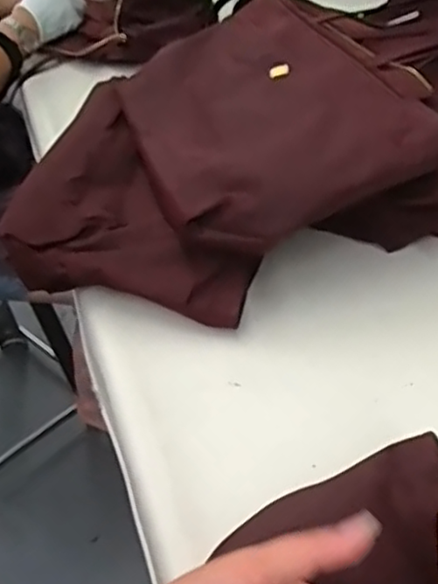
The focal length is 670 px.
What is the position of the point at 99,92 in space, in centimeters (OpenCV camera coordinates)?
(-14.4, -24.0, 83.2)

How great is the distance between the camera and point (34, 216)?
2.005ft

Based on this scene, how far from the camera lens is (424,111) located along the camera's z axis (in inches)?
22.65

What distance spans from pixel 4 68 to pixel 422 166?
669 mm

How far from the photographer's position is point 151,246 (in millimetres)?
596

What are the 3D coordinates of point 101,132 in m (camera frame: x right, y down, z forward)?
(-0.126, -0.171, 0.739)

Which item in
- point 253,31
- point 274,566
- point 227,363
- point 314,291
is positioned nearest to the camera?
point 274,566

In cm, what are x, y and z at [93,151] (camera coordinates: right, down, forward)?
(-13.0, -14.5, 71.3)

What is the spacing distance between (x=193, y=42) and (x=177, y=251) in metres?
0.355

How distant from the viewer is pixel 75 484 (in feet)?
4.555

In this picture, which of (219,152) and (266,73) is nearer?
(219,152)

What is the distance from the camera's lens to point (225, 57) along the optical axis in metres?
0.765

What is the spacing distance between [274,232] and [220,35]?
37.4 cm

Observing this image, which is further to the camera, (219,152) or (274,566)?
(219,152)

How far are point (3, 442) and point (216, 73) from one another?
1.051 m

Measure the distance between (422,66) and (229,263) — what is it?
27.2 centimetres

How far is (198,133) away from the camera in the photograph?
0.660m

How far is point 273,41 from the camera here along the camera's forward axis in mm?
735

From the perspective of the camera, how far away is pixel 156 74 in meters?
0.790

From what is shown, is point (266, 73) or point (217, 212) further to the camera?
point (266, 73)

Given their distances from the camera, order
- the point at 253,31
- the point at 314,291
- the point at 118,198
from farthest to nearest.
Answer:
the point at 253,31
the point at 118,198
the point at 314,291

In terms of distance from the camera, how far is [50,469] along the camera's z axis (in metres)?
1.368

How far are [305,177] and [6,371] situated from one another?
1190 mm
